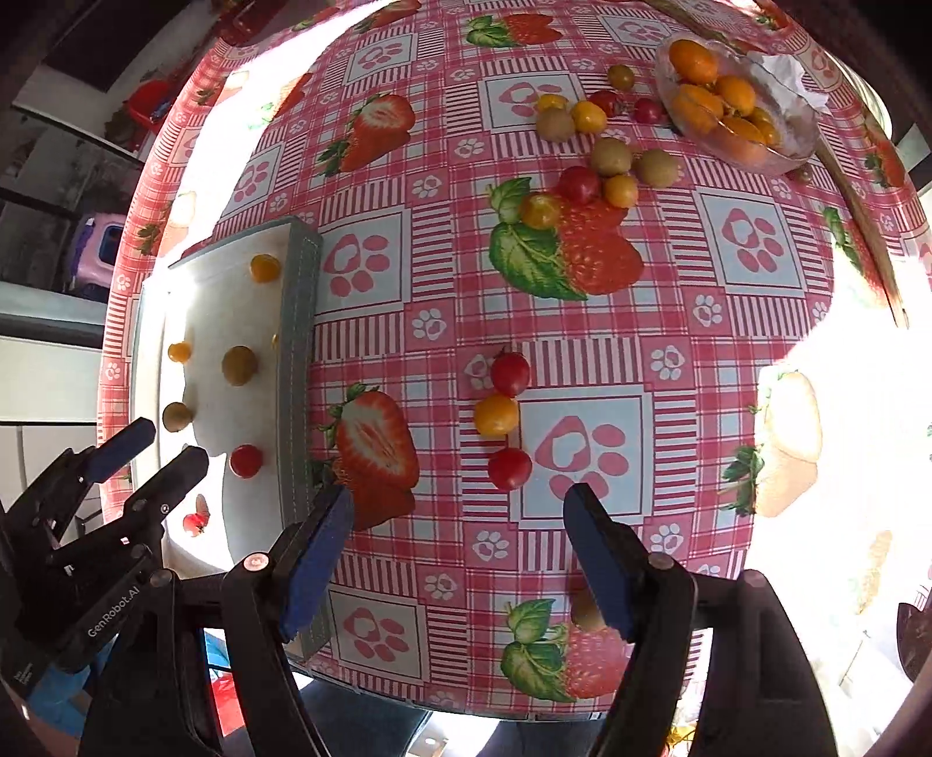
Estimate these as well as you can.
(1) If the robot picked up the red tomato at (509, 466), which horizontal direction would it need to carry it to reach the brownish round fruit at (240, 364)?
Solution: left
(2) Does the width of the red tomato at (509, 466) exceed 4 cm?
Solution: no
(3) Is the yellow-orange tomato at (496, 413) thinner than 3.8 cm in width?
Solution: yes
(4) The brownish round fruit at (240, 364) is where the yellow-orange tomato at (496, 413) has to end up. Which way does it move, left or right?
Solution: left
